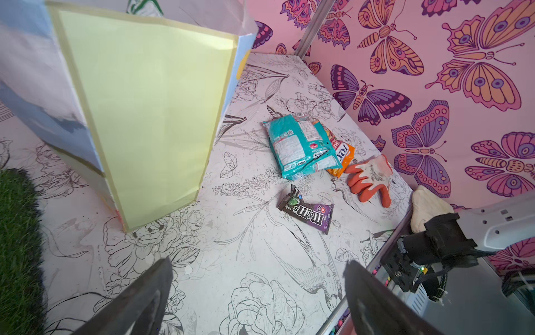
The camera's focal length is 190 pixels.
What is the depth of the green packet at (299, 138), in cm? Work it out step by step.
True span: about 14.6 cm
Opposite edges: (292, 115), (311, 173)
Apparent span = sqrt((311 - 292)^2 + (173 - 115)^2) = 61 px
Distance = focal length * true span / apparent span = 190 * 14.6 / 61 = 45.5 cm
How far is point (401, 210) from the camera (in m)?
0.557
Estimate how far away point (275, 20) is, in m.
0.704
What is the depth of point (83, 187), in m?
0.287
